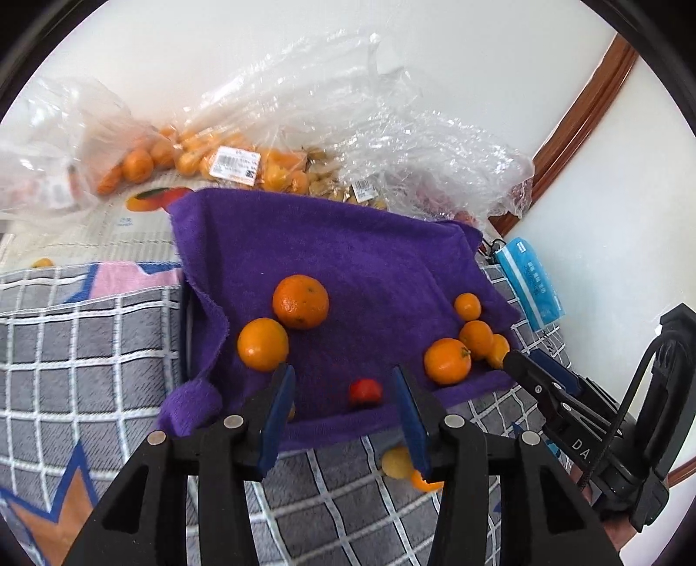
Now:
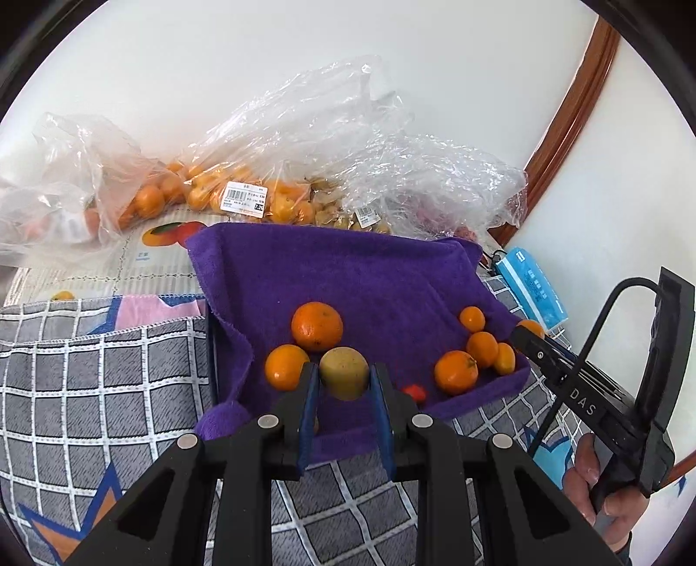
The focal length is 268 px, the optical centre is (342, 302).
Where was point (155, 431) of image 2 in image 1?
[123, 408]
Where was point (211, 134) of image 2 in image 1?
[206, 97]
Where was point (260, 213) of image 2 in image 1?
[251, 181]
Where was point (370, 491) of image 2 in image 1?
[347, 484]
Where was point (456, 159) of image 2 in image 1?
[464, 138]
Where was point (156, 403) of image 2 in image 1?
[126, 378]
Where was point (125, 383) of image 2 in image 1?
[96, 356]
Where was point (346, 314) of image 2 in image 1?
[333, 291]
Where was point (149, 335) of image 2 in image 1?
[123, 305]
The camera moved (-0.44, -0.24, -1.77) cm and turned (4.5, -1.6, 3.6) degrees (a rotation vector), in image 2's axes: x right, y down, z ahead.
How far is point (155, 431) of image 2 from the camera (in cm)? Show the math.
In image 1: (123, 408)
Lens distortion: too large to triangulate
Depth: about 13.3 cm
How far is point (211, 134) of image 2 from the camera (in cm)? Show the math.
In image 1: (206, 97)
Lens distortion: too large to triangulate
Depth: about 25.3 cm
